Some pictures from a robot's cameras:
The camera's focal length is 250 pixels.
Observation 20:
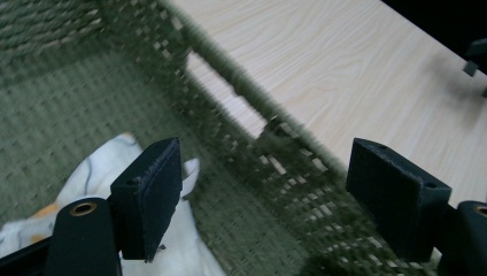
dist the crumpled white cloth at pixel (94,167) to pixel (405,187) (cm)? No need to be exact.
19 cm
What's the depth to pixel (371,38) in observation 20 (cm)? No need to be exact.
44 cm
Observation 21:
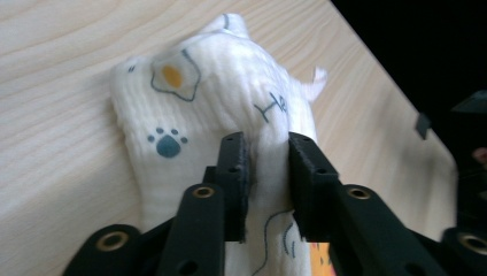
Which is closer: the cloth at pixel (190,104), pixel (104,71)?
the cloth at pixel (190,104)
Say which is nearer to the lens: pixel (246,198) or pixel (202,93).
pixel (246,198)
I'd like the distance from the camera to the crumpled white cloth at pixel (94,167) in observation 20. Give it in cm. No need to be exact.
19 cm
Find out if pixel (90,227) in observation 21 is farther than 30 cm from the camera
nope
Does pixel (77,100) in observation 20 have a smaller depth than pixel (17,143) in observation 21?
nope
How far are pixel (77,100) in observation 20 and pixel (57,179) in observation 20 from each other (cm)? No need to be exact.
8 cm
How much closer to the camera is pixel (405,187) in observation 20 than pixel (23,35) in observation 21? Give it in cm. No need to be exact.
6 cm
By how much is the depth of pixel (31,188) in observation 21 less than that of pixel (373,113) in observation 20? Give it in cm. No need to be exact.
24 cm
